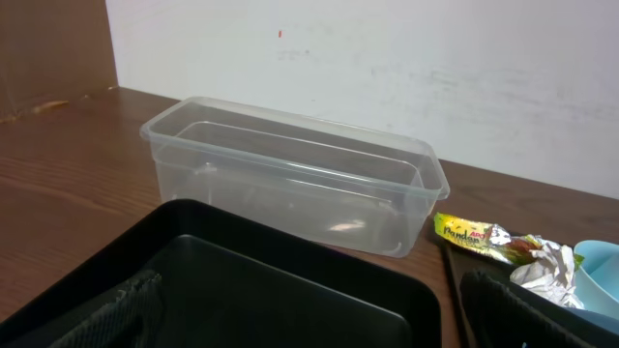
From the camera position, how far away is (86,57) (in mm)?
572

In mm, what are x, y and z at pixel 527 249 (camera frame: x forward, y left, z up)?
(326, -226, -79)

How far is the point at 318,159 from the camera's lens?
1.415 ft

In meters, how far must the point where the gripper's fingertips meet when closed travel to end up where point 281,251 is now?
0.215

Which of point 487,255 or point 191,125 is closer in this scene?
point 487,255

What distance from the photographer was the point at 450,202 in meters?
0.472

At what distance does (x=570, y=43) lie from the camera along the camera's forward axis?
46.9 centimetres

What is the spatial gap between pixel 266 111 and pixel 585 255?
41.5 cm

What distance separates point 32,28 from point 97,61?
4.56 inches

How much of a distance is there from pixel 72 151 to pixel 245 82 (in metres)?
0.303

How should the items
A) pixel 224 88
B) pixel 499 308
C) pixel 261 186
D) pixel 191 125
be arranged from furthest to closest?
pixel 224 88 → pixel 191 125 → pixel 261 186 → pixel 499 308

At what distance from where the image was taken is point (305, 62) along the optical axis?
1.844ft

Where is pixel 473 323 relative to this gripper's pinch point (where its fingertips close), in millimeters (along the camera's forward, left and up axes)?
(-10, -45, -7)

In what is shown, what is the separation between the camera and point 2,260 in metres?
0.277

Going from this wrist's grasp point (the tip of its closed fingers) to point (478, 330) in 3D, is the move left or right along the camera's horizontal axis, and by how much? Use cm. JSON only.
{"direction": "right", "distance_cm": 4.5}

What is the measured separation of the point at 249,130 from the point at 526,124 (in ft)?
1.537

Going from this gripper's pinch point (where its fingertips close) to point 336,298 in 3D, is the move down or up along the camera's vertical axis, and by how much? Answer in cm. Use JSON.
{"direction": "down", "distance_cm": 8.2}

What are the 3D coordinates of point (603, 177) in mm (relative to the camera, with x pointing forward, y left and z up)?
(551, -516, -5)

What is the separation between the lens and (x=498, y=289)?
0.076m

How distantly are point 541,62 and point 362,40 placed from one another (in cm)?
28.3

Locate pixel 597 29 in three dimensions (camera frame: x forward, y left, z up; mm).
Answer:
(455, -416, 212)

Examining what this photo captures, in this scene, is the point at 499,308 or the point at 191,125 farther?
the point at 191,125

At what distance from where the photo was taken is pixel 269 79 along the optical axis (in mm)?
592

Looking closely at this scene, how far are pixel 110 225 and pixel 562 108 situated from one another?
673 millimetres

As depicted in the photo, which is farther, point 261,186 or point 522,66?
point 522,66

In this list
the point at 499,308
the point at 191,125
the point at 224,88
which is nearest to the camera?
the point at 499,308

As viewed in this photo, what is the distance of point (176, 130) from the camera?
36.2 centimetres
